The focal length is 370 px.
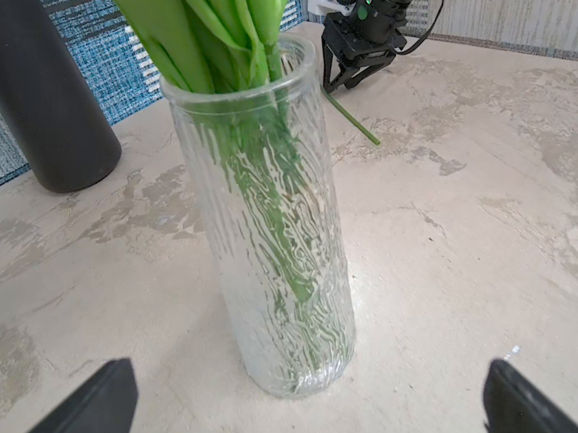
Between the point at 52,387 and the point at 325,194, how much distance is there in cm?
25.0

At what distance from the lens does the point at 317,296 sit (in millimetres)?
208

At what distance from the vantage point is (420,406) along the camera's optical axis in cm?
24.4

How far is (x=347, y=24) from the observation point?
434 mm

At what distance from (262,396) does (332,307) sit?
0.086 meters

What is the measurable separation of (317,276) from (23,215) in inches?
15.74

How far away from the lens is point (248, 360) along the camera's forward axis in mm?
249

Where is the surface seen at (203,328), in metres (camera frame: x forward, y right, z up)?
(0.306, -0.066, -0.079)

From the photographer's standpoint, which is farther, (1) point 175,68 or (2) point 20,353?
(2) point 20,353

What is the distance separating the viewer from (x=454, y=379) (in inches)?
9.88

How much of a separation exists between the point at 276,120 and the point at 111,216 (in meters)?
0.334

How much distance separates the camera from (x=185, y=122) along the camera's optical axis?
0.471 ft

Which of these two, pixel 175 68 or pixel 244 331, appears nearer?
pixel 175 68

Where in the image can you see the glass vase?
(272,249)

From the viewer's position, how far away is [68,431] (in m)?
0.075

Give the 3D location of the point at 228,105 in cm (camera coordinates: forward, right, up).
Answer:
(13.3, -2.2, 3.8)

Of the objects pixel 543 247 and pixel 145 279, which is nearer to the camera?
pixel 543 247

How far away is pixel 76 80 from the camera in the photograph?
41.2cm
